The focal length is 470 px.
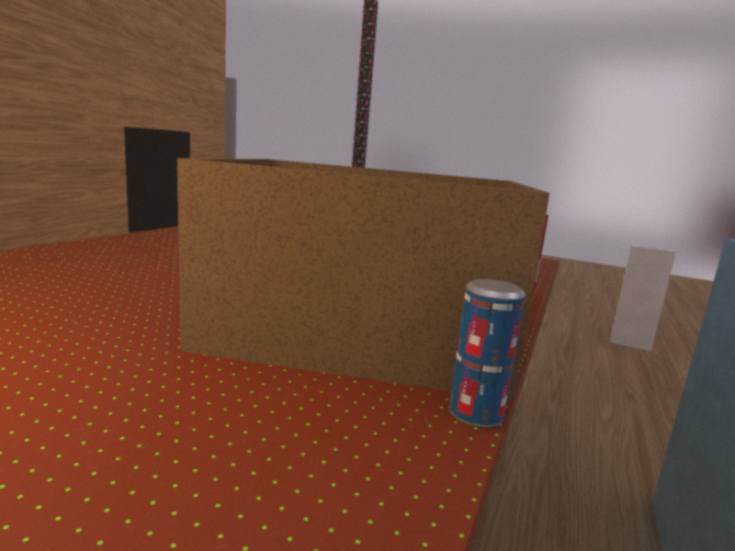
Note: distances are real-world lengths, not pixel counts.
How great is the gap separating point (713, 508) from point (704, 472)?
0.324ft

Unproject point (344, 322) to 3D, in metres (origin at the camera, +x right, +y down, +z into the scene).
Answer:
(-0.025, 0.051, 0.512)

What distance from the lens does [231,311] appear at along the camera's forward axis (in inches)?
20.85

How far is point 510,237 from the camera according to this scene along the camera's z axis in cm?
46.4

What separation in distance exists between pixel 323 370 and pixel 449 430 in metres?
0.160

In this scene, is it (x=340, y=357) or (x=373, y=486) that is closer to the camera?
(x=373, y=486)

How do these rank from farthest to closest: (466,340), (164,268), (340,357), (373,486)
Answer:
(164,268) > (340,357) > (466,340) > (373,486)

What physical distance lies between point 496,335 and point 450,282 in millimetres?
85

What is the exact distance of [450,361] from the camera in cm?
50.4

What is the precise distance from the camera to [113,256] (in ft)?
3.093

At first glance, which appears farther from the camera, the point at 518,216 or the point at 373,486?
the point at 518,216

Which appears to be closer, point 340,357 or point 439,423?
point 439,423

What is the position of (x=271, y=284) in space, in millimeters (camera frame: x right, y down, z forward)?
(-105, 10, 514)

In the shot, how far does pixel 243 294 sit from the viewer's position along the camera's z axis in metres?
0.522

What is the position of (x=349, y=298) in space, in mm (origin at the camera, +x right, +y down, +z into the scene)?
(-19, 25, 505)

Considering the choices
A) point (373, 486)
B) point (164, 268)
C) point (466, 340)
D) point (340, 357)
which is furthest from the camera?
point (164, 268)

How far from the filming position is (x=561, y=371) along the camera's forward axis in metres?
2.131

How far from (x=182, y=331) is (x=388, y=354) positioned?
0.240 meters

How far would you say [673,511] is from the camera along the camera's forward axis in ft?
3.695

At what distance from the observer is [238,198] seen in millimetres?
497

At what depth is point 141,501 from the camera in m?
0.321

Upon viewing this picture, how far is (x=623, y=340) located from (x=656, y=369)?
0.929 feet

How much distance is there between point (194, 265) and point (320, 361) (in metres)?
0.176
